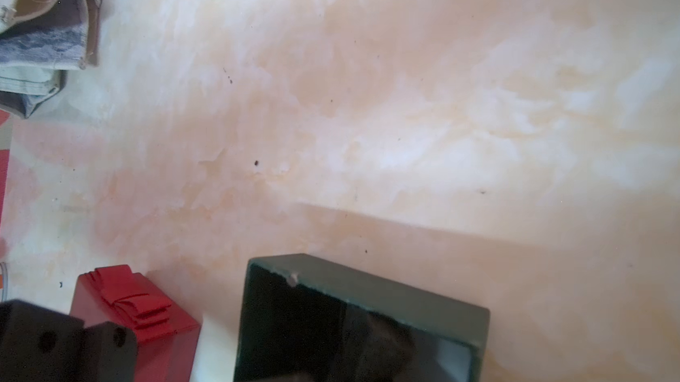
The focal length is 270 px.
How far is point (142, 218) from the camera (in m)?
0.204
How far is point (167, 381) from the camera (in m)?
0.148
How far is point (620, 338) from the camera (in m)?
0.074
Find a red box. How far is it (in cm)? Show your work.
Position in the image: (115, 295)
Opposite edges: (77, 279), (189, 376)
Span in the image = √((189 − 77)² + (376 − 279)²) = 148 px
Real span ≈ 8.6 cm
Distance = focal length × real span ÷ span in the image = 270 × 8.6 ÷ 148 = 15.7 cm
